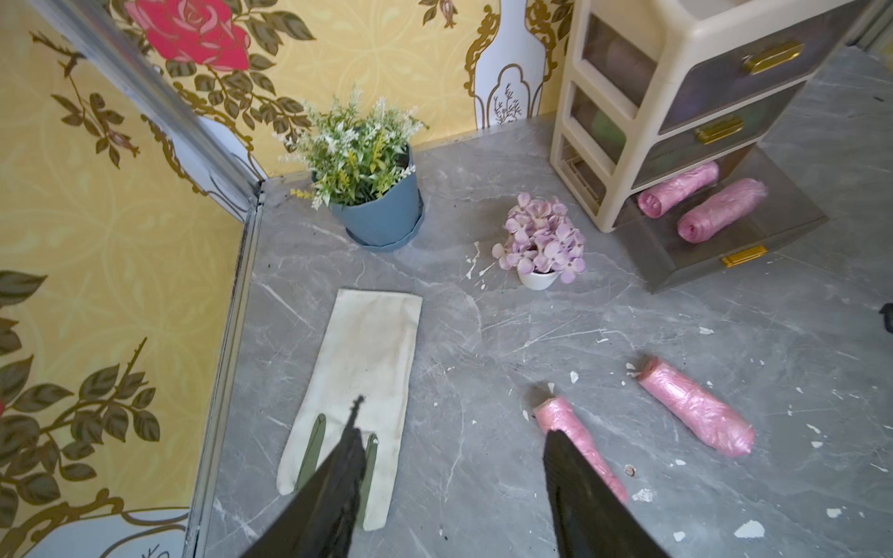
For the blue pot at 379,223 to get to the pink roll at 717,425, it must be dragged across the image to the right.
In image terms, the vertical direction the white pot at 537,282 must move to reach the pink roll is down.
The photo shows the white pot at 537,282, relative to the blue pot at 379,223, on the right.
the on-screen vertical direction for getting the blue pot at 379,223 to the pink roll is down
